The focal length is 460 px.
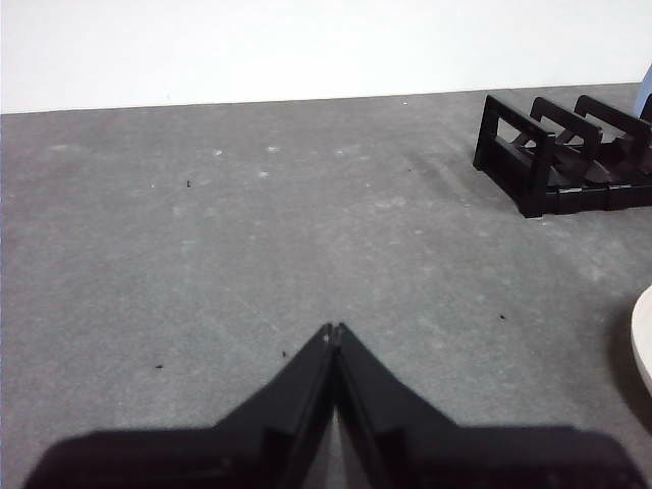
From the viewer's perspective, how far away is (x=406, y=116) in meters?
0.666

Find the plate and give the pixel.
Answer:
(642, 340)

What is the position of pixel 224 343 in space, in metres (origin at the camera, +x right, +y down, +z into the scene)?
(-0.068, 0.062, 0.288)

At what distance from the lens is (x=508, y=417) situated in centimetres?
24.6

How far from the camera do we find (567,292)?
0.333m

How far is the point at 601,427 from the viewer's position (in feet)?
0.789

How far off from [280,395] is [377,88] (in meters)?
0.726

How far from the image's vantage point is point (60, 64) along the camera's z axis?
25.25 inches

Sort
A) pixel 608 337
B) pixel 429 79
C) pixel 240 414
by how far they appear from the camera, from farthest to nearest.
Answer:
pixel 429 79
pixel 608 337
pixel 240 414

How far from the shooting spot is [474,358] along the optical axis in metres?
0.280

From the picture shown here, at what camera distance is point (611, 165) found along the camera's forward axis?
0.505 metres

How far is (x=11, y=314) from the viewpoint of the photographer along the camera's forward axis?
0.308 m

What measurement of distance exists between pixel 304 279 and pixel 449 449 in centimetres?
29.2

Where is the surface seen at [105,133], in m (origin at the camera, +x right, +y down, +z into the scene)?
(-0.292, -0.142, 0.595)

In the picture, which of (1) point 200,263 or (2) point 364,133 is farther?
(2) point 364,133

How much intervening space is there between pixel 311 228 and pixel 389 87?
1.453ft

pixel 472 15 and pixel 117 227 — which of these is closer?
pixel 117 227

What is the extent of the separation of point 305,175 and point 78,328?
270 millimetres
